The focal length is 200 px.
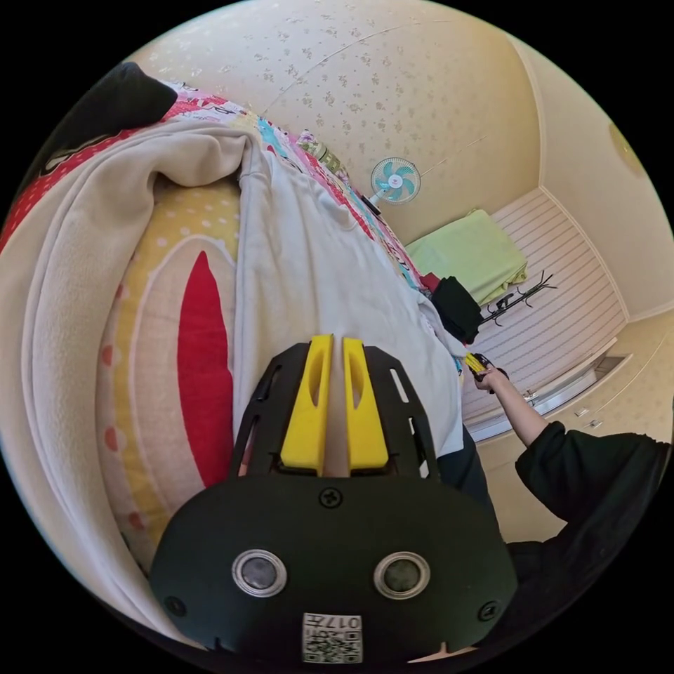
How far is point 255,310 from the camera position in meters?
0.12

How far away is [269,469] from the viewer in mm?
57

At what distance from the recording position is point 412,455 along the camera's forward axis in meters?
0.06

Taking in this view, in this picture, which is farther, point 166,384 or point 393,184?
point 393,184

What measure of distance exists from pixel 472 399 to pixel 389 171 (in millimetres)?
2864

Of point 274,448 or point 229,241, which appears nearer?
point 274,448

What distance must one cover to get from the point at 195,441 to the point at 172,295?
0.07m

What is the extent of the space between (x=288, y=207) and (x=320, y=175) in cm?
78.9

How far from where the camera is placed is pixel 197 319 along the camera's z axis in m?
0.09

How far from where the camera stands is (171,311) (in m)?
0.08

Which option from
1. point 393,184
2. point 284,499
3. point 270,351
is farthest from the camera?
point 393,184

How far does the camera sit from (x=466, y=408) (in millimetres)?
2395

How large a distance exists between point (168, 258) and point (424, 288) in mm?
1030

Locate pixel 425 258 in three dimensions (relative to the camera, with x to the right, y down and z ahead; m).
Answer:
(1.090, -1.071, 2.234)

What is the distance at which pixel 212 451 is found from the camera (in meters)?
0.07

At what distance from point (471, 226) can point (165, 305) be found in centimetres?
296.3

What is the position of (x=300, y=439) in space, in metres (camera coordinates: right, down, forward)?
(-0.014, 0.036, 0.068)

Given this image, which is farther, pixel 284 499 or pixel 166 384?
pixel 166 384

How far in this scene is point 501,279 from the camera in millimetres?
1786

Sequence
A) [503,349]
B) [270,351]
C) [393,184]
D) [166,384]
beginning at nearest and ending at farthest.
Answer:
[166,384], [270,351], [393,184], [503,349]

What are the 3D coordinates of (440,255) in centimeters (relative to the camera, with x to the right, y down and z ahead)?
(126.2, -109.6, 212.9)

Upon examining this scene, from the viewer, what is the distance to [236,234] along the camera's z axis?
0.469 feet

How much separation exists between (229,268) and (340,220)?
1.233 ft
